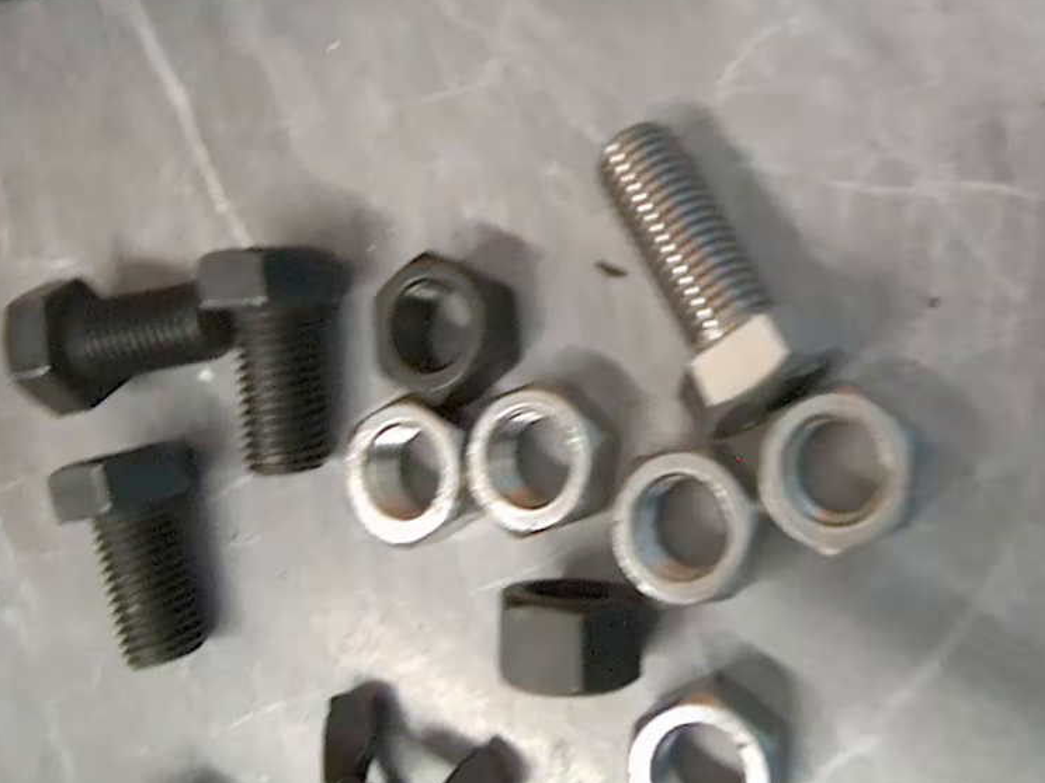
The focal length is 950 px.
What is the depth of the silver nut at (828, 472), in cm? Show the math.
Actual size ≈ 2.4 cm
Opposite edges: (759, 472), (913, 472)
Size in pixels = 913 - 759 = 154 px
Depth = focal length * actual size / size in pixels = 950 * 2.4 / 154 = 14.8 cm
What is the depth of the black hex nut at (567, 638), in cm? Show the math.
Actual size ≈ 2.3 cm
Opposite edges: (499, 638), (643, 638)
Size in pixels = 643 - 499 = 144 px
Depth = focal length * actual size / size in pixels = 950 * 2.3 / 144 = 15.2 cm
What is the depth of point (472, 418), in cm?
17.7
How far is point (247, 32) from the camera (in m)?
0.20
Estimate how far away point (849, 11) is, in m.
0.16
